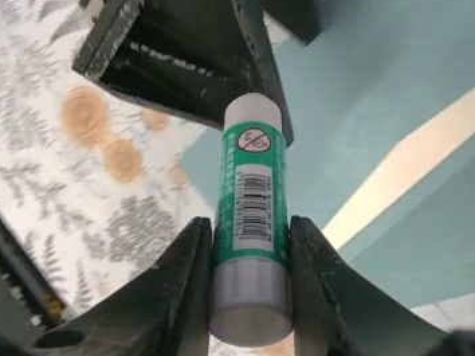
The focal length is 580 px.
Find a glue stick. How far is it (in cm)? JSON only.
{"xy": [251, 305], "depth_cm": 12.4}
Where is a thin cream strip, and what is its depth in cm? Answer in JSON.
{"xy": [452, 125], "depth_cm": 28.5}
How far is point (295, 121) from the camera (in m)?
0.32
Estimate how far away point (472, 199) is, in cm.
28.6
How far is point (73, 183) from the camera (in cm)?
39.7
